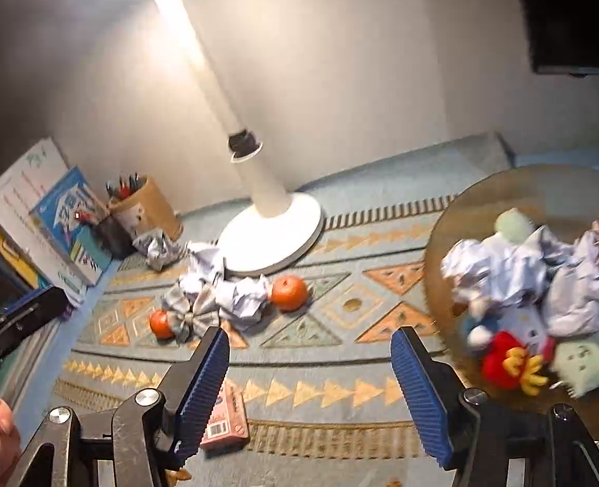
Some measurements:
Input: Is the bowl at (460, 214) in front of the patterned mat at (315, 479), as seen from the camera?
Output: no
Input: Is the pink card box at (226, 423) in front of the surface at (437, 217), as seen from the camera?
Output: yes
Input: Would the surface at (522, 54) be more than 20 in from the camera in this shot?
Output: no
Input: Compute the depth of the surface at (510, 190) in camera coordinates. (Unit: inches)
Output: In camera coordinates, the surface at (510, 190) has a depth of 10.4 in.
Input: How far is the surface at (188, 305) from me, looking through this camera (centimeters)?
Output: The camera is separated from the surface at (188, 305) by 36.7 cm.
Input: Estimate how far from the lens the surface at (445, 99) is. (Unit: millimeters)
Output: The surface at (445, 99) has a depth from the camera of 372 mm.
